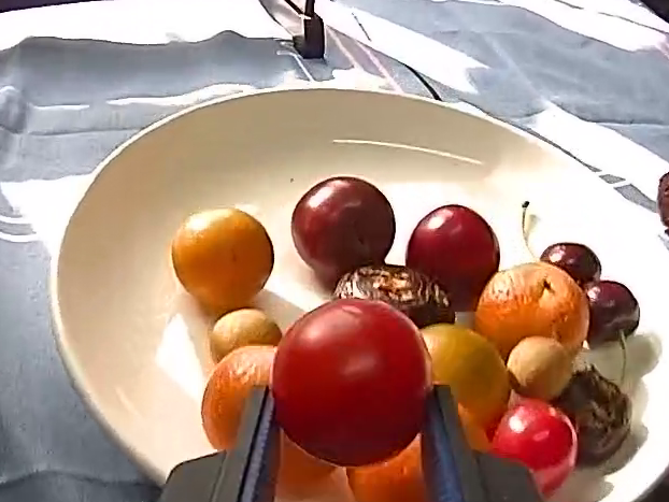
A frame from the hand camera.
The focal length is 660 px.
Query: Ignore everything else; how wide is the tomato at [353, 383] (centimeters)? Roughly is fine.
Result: About 3 cm.
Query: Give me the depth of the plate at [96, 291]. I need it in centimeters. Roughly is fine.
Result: About 23 cm.
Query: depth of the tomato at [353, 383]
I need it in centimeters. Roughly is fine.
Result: About 11 cm.
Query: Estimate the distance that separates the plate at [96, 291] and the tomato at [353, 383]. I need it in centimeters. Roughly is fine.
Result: About 15 cm.
